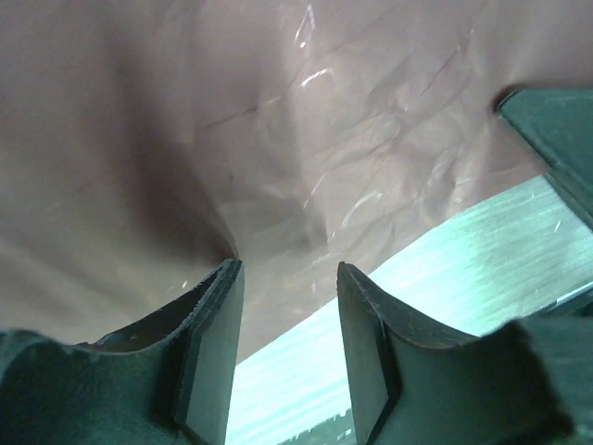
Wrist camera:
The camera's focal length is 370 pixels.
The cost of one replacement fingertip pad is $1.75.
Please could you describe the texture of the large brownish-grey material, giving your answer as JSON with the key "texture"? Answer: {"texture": "wrinkled and creased, with shiny highlights"}
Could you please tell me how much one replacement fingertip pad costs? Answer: One replacement fingertip pad costs $1.75.
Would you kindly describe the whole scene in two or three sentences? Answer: Two dark gripper fingers reach in from the bottom of the photo, over a brownish-grey sheet-like material that fills most of the view. A pale greenish-white surface shows along the lower right, and a dark green object with a pointed corner sits at the right edge.
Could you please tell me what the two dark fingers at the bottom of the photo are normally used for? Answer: Gripping and holding objects
Which one's nearer, point (273, 415) or point (374, 109)? Answer: point (374, 109)
depth from camera for the point at pixel (186, 121)
[m] Answer: roughly 0.116 m
